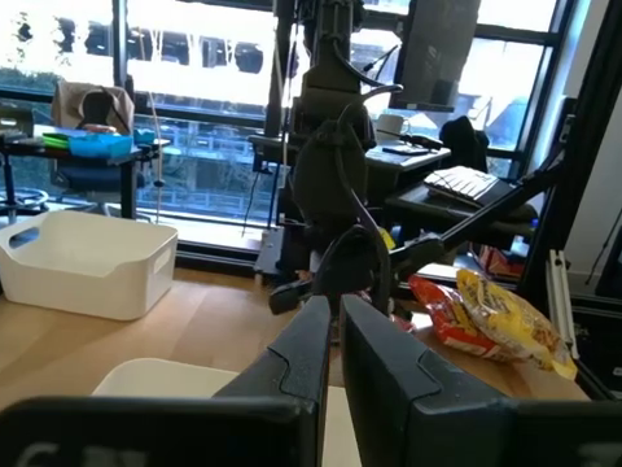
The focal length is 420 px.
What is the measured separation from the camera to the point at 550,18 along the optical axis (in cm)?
292.1

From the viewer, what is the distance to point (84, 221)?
575 millimetres

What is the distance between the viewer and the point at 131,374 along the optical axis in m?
0.297

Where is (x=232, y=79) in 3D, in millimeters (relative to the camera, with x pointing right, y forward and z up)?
(-573, 3029, 1115)

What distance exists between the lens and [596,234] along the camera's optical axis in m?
2.972

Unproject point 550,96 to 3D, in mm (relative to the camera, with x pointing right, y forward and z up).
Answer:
(1688, 3031, 968)

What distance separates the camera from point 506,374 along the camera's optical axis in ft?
1.636

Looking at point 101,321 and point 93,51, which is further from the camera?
point 93,51

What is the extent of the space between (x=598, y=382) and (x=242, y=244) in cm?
52.8

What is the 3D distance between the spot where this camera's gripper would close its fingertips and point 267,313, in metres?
0.461

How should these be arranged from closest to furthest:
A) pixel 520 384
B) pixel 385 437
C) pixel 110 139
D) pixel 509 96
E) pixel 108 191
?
pixel 385 437 → pixel 520 384 → pixel 110 139 → pixel 108 191 → pixel 509 96

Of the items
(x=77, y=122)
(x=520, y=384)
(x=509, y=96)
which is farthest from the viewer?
(x=509, y=96)

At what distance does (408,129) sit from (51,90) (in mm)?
2742

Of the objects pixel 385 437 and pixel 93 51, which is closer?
pixel 385 437

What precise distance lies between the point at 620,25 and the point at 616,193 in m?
2.852

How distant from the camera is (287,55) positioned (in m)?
1.072

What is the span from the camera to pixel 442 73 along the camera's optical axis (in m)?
1.117

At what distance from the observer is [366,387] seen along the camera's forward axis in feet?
0.258

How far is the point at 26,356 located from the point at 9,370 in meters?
0.024

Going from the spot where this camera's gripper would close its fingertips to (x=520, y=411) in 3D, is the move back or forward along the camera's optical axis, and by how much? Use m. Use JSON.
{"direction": "back", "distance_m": 0.074}

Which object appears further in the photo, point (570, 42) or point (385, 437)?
point (570, 42)

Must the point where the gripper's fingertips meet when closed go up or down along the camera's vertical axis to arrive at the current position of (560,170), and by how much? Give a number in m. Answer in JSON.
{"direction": "up", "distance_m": 0.106}

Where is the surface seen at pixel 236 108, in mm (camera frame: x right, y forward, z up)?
(-554, 3083, 923)

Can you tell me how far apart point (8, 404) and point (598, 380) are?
62.2cm

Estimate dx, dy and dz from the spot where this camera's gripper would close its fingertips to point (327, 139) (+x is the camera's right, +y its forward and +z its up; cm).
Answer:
(0.7, 22.5, 9.5)

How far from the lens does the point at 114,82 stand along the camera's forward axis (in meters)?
3.011

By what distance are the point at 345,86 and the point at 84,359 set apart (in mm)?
388
